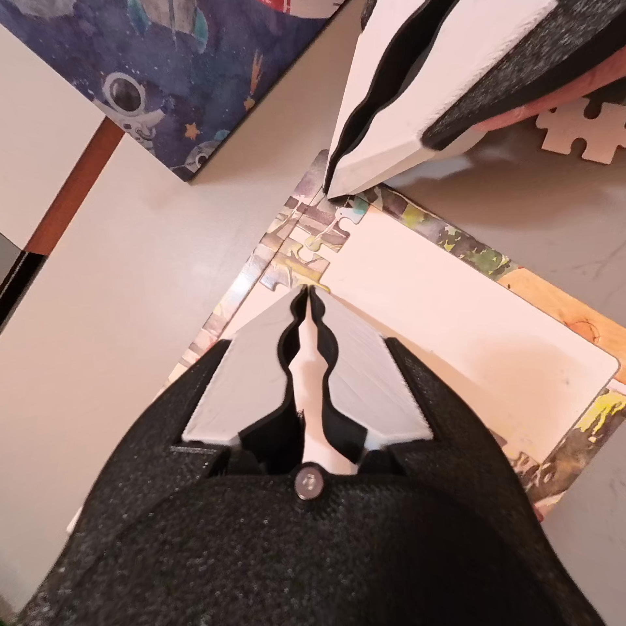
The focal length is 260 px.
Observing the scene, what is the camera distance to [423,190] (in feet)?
0.50

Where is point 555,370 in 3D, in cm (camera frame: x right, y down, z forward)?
(12.9, 3.0, 14.0)

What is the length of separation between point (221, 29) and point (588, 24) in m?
0.15

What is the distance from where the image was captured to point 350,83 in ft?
0.38

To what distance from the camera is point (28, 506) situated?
0.18 metres

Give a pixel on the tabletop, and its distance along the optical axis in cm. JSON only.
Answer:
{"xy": [135, 305], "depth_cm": 17.6}

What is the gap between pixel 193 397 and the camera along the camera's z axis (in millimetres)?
73

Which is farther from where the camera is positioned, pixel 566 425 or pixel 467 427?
pixel 566 425

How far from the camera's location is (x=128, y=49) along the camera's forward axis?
113 mm

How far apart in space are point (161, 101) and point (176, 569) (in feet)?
0.60

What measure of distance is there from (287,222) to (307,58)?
0.10 meters

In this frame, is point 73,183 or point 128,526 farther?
point 73,183

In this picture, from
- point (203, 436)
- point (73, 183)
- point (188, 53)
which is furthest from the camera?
point (73, 183)

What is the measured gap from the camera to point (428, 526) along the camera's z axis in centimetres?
4.6

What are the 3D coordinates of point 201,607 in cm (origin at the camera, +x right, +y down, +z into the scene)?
(-1.6, 4.2, 3.8)

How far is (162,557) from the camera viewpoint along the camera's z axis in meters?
0.04

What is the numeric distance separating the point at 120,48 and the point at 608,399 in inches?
11.16

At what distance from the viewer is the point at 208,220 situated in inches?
6.69

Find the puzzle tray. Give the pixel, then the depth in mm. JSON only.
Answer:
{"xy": [474, 325], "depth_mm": 146}
